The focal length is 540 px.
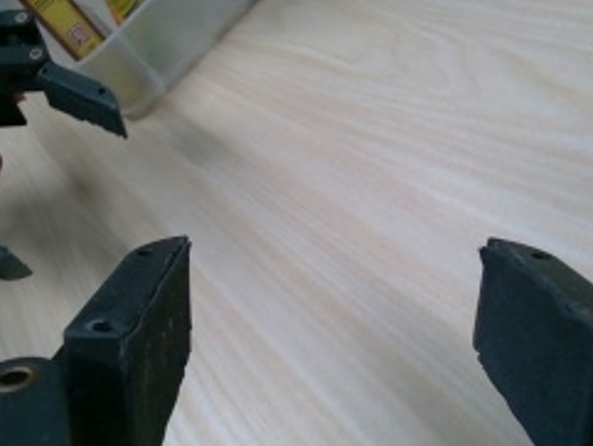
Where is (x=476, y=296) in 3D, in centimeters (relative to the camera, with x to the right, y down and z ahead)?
(5.6, 2.3, 16.7)

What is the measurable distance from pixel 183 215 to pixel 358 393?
0.132 metres

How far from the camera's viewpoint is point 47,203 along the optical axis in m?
0.336

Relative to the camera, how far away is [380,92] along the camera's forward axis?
0.244m

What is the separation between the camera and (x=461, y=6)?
252mm

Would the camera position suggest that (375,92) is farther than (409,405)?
Yes

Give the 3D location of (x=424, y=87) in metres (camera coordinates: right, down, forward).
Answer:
(0.055, -0.058, 0.232)

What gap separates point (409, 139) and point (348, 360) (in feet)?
0.312

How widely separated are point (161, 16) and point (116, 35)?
0.030 meters

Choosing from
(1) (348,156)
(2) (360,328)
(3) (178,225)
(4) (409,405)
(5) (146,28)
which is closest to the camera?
(4) (409,405)

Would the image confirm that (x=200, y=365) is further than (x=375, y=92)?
No

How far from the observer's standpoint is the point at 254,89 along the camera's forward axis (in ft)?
0.965

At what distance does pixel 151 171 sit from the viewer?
298 mm

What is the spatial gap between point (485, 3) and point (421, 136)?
0.258 ft

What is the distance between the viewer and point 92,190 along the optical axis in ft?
1.043

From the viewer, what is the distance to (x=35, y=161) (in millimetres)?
380

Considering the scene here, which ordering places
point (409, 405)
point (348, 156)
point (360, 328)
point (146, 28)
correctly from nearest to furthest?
point (409, 405)
point (360, 328)
point (348, 156)
point (146, 28)

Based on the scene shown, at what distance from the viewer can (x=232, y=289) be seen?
21.7cm

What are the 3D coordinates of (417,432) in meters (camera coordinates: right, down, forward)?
(0.034, 0.060, 0.152)

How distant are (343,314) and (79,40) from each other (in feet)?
0.778

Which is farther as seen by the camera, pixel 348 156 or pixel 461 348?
pixel 348 156

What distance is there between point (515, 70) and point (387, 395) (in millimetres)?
137

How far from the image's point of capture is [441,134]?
0.696 ft
